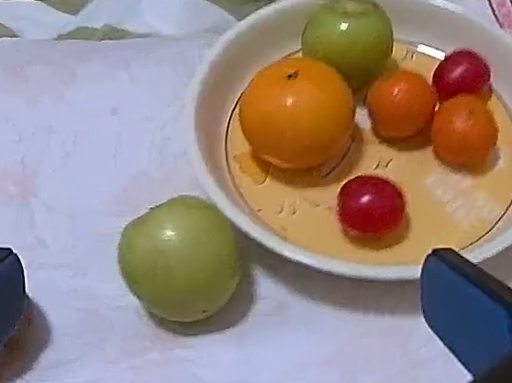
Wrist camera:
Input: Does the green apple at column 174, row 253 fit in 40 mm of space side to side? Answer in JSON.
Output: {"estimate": false}
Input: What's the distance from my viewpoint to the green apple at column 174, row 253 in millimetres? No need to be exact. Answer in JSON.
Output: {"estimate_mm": 283}
